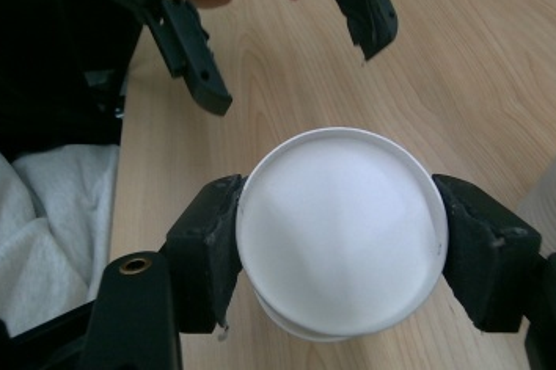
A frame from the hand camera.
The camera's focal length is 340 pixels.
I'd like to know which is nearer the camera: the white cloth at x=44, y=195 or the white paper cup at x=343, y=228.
white paper cup
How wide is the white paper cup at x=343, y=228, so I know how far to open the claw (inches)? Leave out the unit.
2.0
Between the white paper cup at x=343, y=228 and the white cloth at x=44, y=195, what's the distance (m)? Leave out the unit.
0.283
